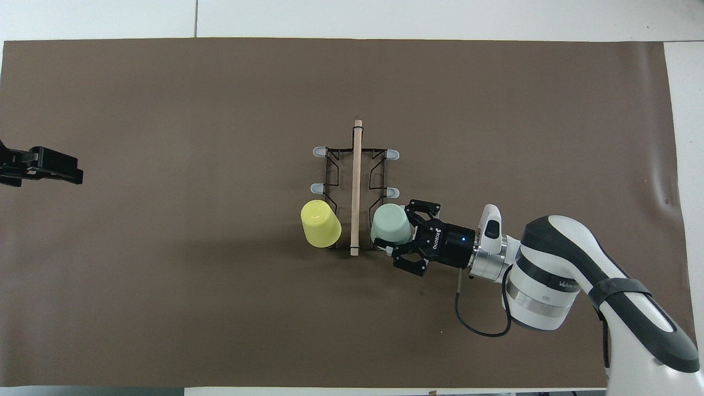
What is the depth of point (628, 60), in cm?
88.9
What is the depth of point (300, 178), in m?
0.866
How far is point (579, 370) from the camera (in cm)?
81.5
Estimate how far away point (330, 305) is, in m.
0.836
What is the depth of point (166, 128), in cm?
87.7
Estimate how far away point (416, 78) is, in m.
0.887
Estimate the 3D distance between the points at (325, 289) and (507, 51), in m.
0.701
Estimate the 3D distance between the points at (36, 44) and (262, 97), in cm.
57.2
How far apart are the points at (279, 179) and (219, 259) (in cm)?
22.4
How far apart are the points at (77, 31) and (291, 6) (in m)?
0.525
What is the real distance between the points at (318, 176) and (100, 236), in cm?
50.3
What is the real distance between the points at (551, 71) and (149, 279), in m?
1.040
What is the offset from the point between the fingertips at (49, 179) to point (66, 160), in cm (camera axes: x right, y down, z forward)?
7.1, -2.1, -6.0
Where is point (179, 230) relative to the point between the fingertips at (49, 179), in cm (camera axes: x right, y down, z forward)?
5.9, 10.0, 29.0
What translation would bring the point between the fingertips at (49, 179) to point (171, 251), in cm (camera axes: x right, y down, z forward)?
4.3, 14.6, 28.5
